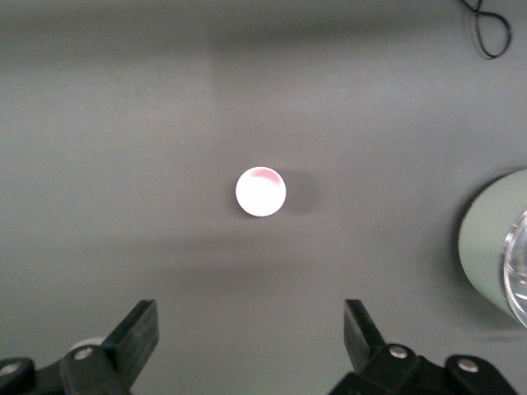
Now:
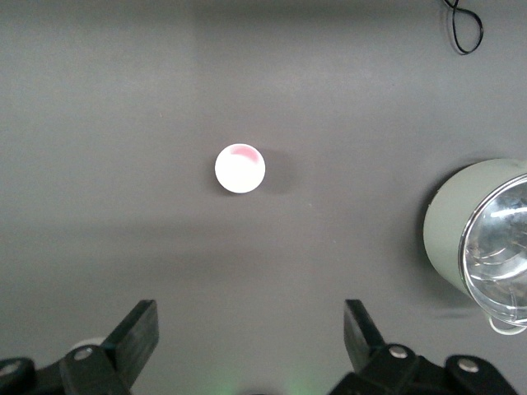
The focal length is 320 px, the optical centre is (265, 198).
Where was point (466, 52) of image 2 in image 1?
[493, 56]
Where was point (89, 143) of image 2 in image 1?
[117, 173]
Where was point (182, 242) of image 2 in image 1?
[208, 265]
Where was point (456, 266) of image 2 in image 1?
[497, 284]
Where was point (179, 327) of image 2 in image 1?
[208, 350]
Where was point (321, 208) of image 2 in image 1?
[347, 227]
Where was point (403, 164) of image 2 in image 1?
[432, 177]
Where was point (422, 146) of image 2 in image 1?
[452, 158]
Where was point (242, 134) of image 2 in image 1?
[262, 156]
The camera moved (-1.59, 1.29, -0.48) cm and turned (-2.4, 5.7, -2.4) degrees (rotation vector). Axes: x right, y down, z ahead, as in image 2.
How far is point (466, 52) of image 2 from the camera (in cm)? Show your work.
Match in image 1: (493, 56)
Lens distortion: small
Without the rotation = (493, 56) rotated by (2.4, -5.7, 2.4) degrees = (457, 58)
Parallax in x = 457 - 466 = -9 px, too small to triangulate
Depth: about 53.4 cm
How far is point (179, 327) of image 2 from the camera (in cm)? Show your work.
Match in image 1: (208, 350)
Lens distortion: small
Without the rotation = (208, 350) rotated by (2.4, -5.7, 2.4) degrees = (170, 334)
Parallax in x = 170 - 179 = -9 px, too small to triangulate
Depth: about 64.1 cm
